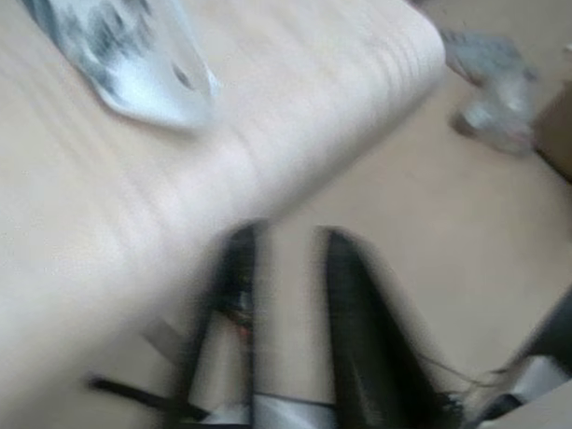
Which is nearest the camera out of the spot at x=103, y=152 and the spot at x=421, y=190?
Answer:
spot at x=103, y=152
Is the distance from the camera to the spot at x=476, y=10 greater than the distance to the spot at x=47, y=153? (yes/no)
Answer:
yes
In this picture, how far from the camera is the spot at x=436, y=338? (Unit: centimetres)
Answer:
124
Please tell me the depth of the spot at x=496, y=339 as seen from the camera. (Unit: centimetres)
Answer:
129
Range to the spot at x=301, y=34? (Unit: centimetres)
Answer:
41
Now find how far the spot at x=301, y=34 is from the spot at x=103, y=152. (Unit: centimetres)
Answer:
17
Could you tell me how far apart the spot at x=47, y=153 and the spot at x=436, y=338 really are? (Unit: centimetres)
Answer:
107
